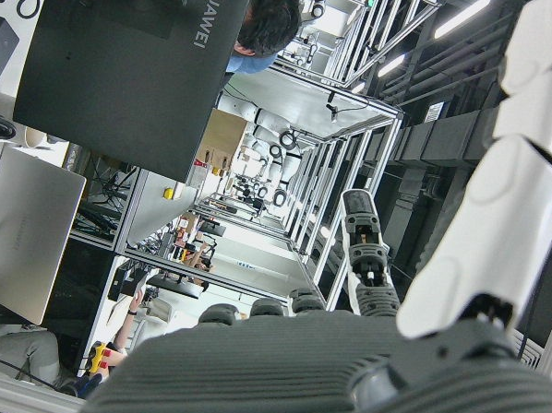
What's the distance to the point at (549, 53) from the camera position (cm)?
10.0cm.

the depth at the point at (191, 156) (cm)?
69.2cm.

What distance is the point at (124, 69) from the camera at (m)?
0.691m.

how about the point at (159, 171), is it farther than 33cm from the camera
Yes.

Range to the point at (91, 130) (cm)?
70.7cm.

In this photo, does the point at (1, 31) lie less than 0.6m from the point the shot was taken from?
No.

